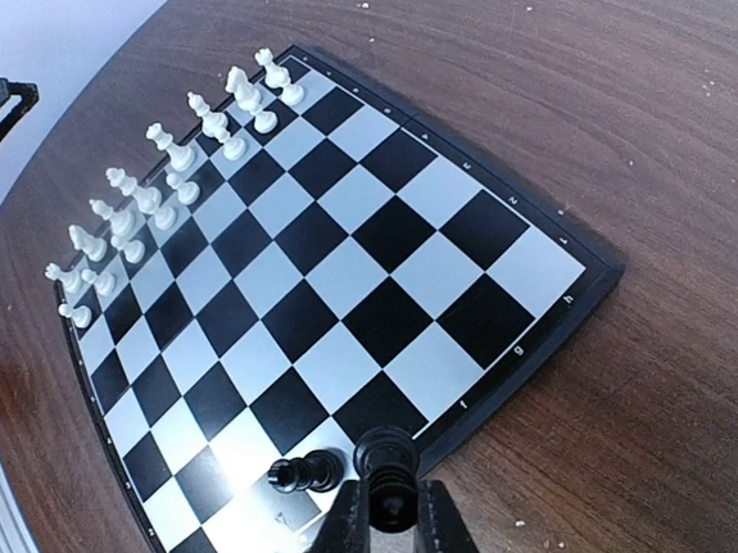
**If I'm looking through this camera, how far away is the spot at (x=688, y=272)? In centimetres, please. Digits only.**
17.4

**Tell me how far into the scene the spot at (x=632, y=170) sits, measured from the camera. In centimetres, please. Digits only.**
20.1

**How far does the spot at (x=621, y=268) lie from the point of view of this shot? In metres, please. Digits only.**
0.172

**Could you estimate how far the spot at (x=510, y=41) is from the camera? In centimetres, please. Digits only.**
26.0

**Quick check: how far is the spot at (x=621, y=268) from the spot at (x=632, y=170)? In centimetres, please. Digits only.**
6.9

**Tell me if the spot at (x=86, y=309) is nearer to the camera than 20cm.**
No.

